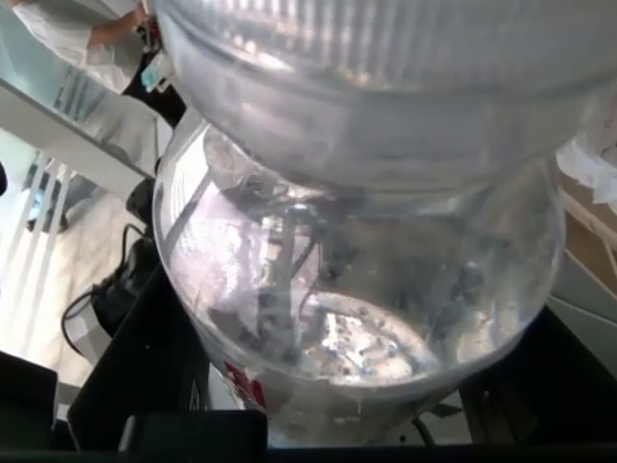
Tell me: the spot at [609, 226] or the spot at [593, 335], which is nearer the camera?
spot at [609, 226]
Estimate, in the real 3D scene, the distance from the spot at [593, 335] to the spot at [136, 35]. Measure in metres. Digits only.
2.217
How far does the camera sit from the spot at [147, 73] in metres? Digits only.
2.063
